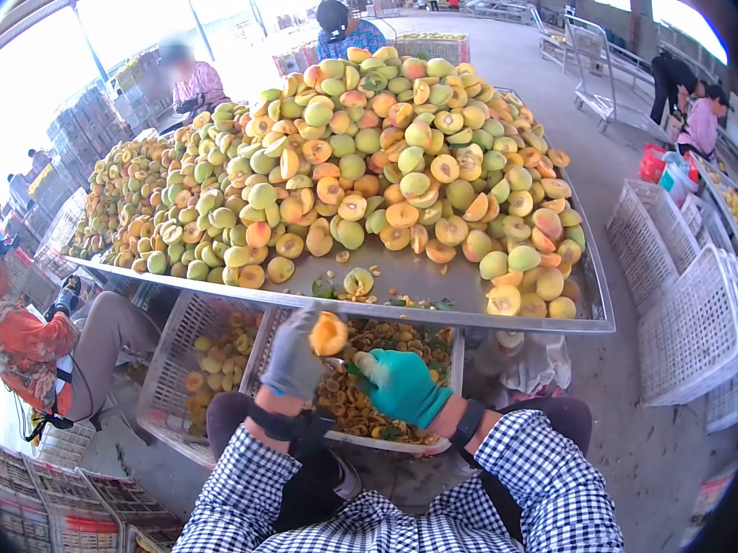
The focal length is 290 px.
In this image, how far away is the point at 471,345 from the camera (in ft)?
2.029

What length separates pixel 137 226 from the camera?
73.3cm

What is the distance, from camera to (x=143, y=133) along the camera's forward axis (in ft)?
4.687

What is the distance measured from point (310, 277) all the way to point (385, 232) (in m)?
0.182

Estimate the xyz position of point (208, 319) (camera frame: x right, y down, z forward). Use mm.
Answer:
(-558, 152, 877)

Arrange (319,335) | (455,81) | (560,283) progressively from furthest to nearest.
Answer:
1. (455,81)
2. (560,283)
3. (319,335)

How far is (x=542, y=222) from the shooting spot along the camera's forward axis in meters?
0.474

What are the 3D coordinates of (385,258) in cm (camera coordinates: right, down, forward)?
(3.5, -3.8, 60.4)

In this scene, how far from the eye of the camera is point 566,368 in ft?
1.955

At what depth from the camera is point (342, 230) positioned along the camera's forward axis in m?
0.569

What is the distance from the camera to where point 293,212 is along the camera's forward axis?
0.598m

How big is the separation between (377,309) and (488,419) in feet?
0.796

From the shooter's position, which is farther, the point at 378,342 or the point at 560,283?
the point at 378,342

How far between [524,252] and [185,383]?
0.989 m

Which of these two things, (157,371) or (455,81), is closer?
(455,81)

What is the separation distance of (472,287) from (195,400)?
891 mm

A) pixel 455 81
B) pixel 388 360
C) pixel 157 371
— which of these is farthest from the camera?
pixel 157 371

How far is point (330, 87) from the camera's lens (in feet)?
1.834

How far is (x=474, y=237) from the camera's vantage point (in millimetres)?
512

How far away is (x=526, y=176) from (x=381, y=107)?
36.4cm

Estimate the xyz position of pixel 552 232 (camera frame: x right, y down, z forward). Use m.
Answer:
(0.366, -0.084, 0.473)

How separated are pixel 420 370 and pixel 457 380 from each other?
0.220 m
